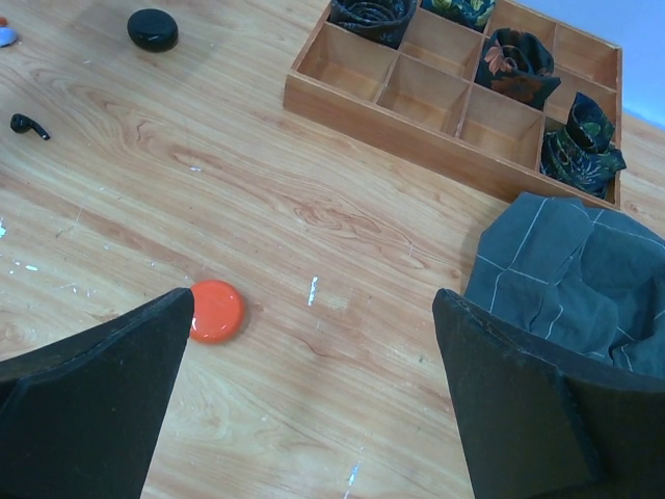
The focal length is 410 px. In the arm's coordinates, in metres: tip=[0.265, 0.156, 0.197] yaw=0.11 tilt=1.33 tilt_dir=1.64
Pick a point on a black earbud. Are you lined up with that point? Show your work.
Black earbud: at (22, 124)
Where the gripper would land, going straight down: (276, 377)
Offset right in the image: about -0.236 m
Offset up in the image: about 0.202 m
Image right, in the arm's axes = (cos(yaw), sin(yaw)) = (cos(0.11), sin(0.11)) = (0.994, 0.110)
Image up, in the arm's axes = (-sin(yaw), cos(yaw)) = (-0.110, 0.994)
Move = offset right * image right + offset up * image up = -0.236 * (0.994, 0.110) + 0.202 * (-0.110, 0.994) = (-0.257, 0.175) m
Target = tip + move = (0.265, 0.156) + (-0.257, 0.175) = (0.008, 0.331) m
Length of the move = sqrt((-0.257)^2 + 0.175^2) = 0.311 m
Lined up (within 0.02 m)? 0.311 >= 0.02, so no
